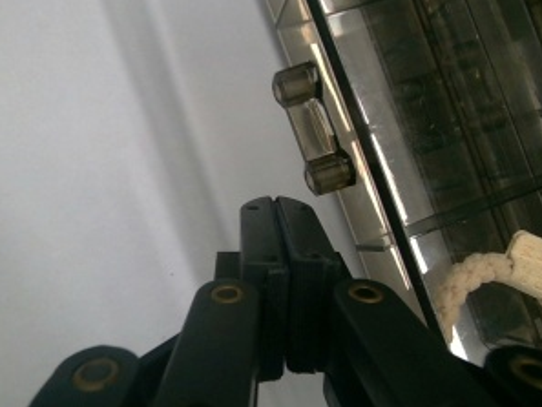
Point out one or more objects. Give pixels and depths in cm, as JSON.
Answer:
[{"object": "drawer handle", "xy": [314, 126], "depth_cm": 10.6}]

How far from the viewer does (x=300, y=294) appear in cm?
7.7

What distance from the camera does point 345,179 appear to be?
10.5 cm

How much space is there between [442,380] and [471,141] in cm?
14.0

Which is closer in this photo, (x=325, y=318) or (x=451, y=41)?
(x=325, y=318)

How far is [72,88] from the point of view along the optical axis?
16.7 centimetres

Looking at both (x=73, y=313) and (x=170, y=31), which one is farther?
(x=170, y=31)

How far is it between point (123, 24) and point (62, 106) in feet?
0.15

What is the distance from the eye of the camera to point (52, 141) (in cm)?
16.3

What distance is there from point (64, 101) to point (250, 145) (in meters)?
0.08

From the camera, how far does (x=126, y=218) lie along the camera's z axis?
6.60 inches

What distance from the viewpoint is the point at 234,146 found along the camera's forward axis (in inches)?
7.20

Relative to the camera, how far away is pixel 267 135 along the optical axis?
188mm

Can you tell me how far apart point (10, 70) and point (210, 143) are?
0.09 meters

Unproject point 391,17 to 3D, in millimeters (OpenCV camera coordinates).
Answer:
(56, -87, 189)

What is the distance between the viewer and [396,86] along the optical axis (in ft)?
0.65

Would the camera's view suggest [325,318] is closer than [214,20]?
Yes

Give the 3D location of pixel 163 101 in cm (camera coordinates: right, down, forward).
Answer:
(-4.9, -4.6, 17.7)
